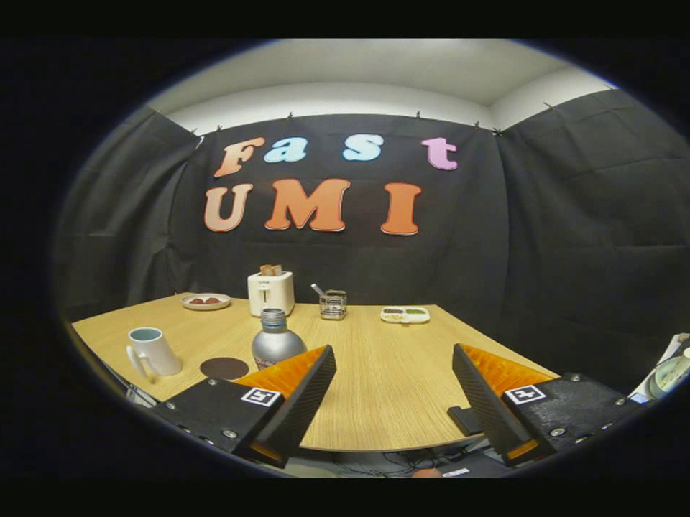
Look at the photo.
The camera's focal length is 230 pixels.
**So how far away from us is point [203, 305] in this picture, in centimetres?**
Close to 76.0 cm.

**closest to cam between the round silver metal bottle at [276, 342] and point [438, 310]?**
the round silver metal bottle at [276, 342]

**Report the depth value at point [215, 316]. In centimetres, please.**
Depth: 71.4 cm.

**Could you tell me how far apart point [215, 316] and the round silver metal bottle at [276, 342] really are, in centimetres?**
I get 64.2 cm.

**Compute the depth of point [392, 307] in camera coordinates. In centimetres, please.**
I'd estimate 82.6 cm.

**How much farther off is point [203, 235] than point [565, 297], in centimetres?**
Around 57.1 cm, I think.

**Find the real distance, not the image one, between point [203, 305] and point [392, 307]. In centimetres, please.**
roughly 74.1 cm

